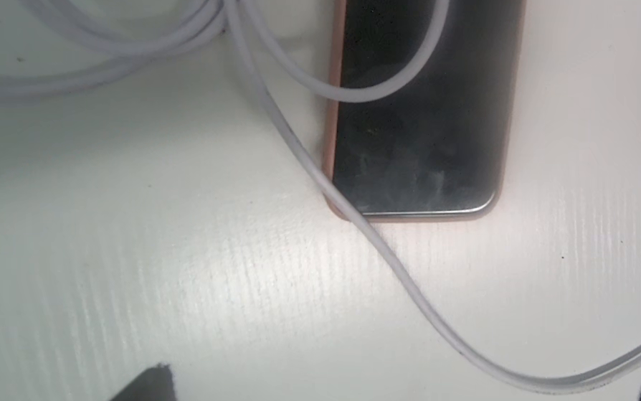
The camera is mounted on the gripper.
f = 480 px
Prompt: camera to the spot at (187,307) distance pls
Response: 190 mm.

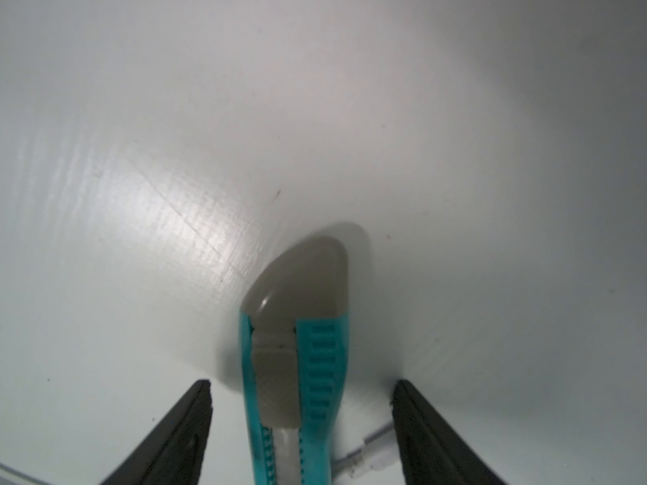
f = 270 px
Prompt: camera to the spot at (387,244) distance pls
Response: 85 mm.

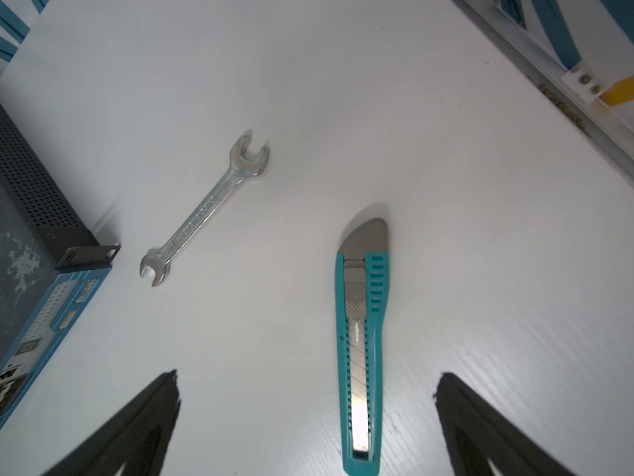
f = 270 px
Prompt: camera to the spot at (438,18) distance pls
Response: 173 mm.

